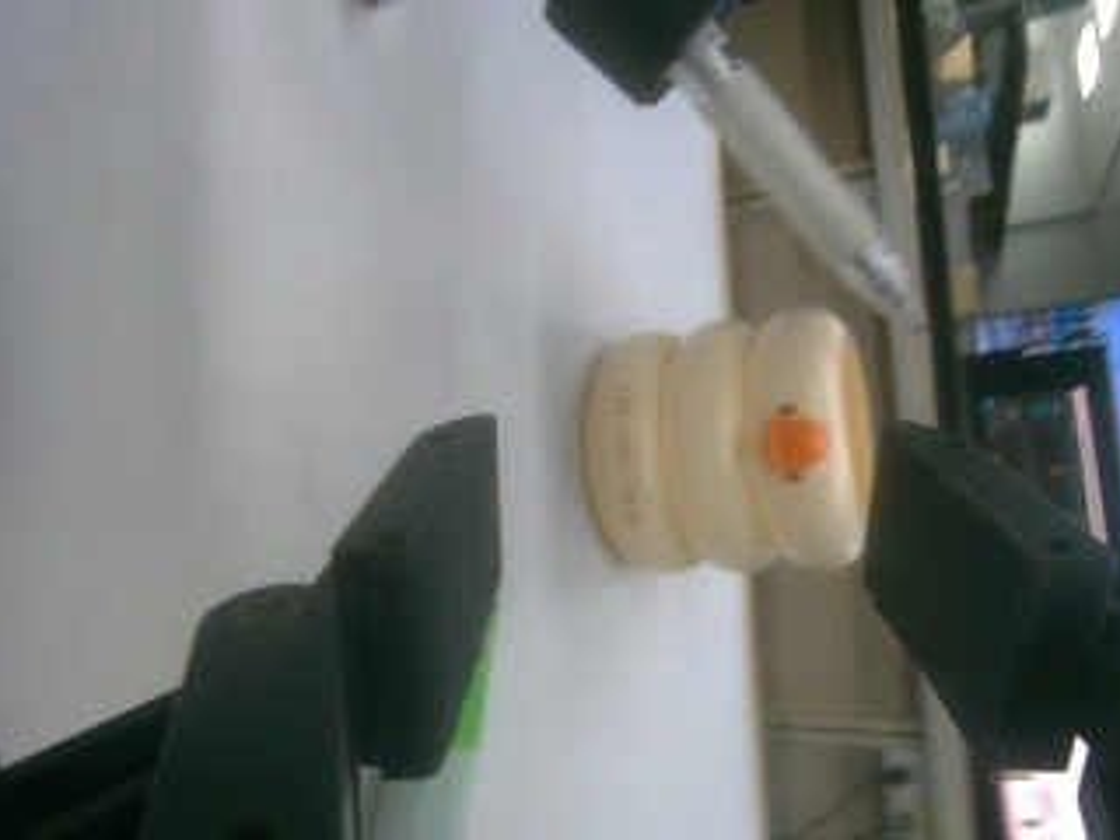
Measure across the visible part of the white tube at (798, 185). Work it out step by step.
Actual size ≈ 1.0 cm
Endpoints: (779, 201), (825, 164)
Apparent size = √((825 - 779)² + (201 - 164)²) = 59 px
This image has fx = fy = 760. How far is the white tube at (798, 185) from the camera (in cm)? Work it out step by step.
Distance = focal length × actual size / apparent size = 760 × 1.0 / 59 = 12.9 cm
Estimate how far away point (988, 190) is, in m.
2.38
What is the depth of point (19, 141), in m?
0.12
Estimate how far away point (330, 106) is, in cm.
19.2
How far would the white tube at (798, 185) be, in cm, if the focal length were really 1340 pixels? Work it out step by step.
Distance = focal length × actual size / apparent size = 1340 × 1.0 / 59 = 22.7 cm
